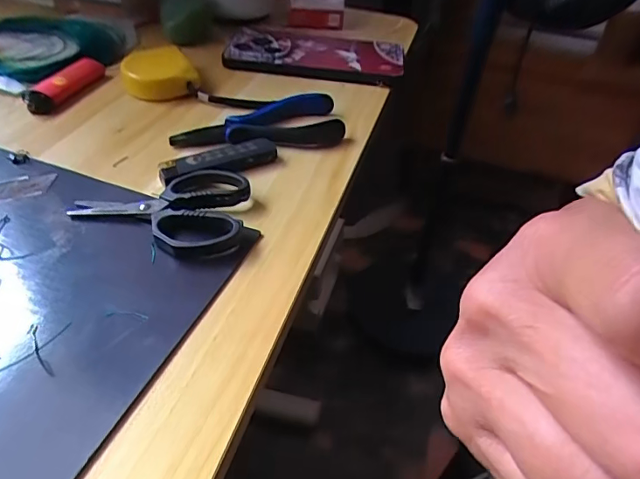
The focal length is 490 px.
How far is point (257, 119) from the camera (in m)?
0.35
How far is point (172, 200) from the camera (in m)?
0.28
